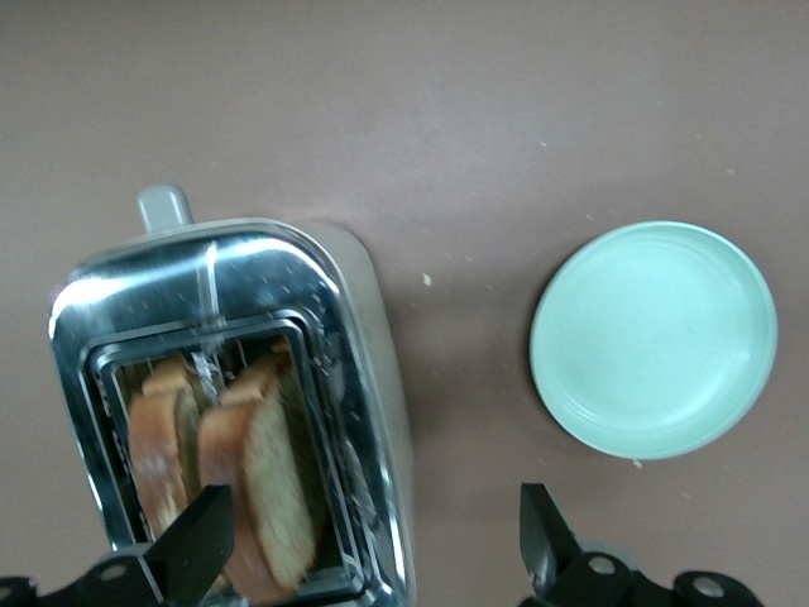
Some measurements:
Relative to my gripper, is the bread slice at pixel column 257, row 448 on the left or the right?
Left.

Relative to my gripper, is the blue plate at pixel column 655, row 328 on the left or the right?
Right.

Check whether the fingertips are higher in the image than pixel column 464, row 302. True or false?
False.

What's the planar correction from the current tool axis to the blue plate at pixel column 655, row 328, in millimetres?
Right: 219 millimetres; up: 24 millimetres.

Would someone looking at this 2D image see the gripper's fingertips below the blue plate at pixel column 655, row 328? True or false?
True.

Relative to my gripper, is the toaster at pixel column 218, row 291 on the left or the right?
Left.

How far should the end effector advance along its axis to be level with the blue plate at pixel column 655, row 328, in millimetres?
252 millimetres.

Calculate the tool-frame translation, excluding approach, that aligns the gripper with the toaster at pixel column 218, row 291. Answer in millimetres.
Left: 79 millimetres; up: 65 millimetres.

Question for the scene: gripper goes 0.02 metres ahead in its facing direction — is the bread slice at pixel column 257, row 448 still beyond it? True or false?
True.

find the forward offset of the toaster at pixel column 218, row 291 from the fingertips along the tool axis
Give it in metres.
0.069 metres.

